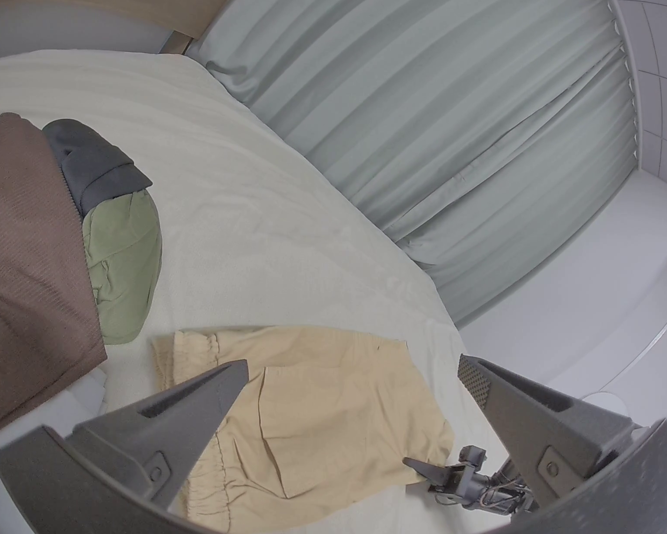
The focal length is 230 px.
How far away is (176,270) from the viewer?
9.01 inches

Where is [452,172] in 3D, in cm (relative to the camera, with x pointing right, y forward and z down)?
(66.3, 109.4, -52.5)

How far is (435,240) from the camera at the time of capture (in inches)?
53.87

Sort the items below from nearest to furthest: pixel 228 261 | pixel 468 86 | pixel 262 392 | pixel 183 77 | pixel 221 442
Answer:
pixel 221 442 < pixel 262 392 < pixel 228 261 < pixel 183 77 < pixel 468 86

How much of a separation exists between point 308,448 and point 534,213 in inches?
74.54

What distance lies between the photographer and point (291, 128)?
3.009 feet

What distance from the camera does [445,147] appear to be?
100.7 centimetres

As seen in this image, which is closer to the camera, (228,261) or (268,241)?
(228,261)

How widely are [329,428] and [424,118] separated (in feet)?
3.971

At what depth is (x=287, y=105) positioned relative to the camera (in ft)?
2.827

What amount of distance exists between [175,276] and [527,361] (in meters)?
2.444

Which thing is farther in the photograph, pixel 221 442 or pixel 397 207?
pixel 397 207

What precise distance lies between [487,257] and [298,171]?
1511 millimetres

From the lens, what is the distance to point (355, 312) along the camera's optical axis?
47.2 cm

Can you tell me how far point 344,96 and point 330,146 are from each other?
244 mm

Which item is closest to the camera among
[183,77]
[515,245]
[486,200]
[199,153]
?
[199,153]

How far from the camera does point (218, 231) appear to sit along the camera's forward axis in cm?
31.3

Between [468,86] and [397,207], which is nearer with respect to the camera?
[468,86]

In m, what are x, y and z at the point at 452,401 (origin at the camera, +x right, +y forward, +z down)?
(0.325, 0.533, 0.383)

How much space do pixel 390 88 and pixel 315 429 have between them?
118.2 cm

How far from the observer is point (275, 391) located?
233 millimetres

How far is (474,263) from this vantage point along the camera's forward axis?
1532mm

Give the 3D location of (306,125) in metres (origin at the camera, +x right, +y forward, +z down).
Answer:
(-0.130, 0.914, -0.640)
